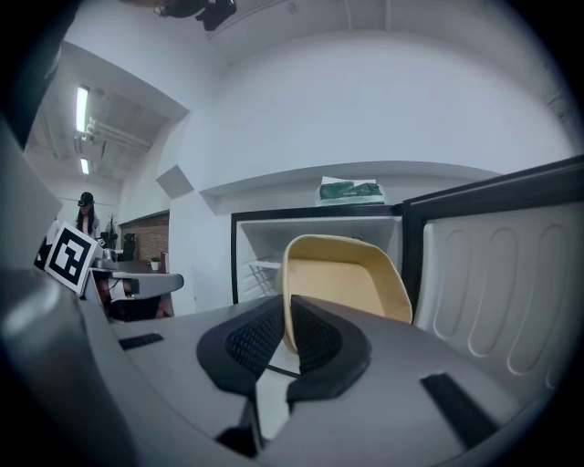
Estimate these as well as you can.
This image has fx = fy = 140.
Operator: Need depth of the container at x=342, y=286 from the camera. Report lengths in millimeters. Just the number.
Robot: 149
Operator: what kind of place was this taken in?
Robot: indoor room with white walls
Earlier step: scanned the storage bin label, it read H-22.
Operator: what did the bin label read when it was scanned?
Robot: The bin label read H-22.
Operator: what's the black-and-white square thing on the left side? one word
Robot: marker
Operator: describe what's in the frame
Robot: A black-fingered gripper holds a tan open container in front of an open small fridge, with a person in a dark cap in the background on the left.
